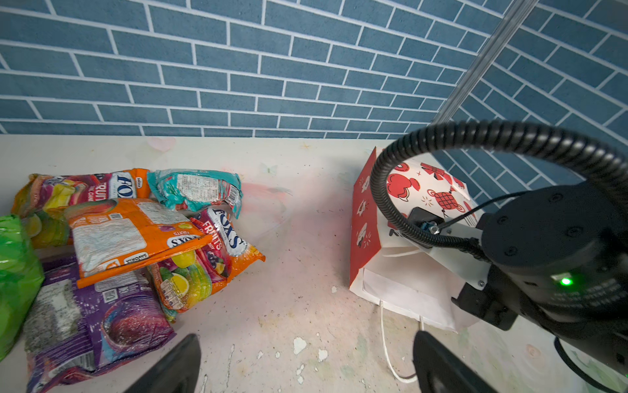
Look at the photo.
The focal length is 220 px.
- In the direction the fingers point, how far is the teal packet at pixel (x=197, y=188) ahead of the jaws? Give it in centimeters. Tell me briefly.
- Approximately 26.3 cm.
- Say whether the purple packet at pixel (x=101, y=316) is less than 20 cm from the pincer tips. (yes/no)
- No
- Can you confirm the teal packet at pixel (x=197, y=188) lies to the right of the end effector? (yes/no)
- No
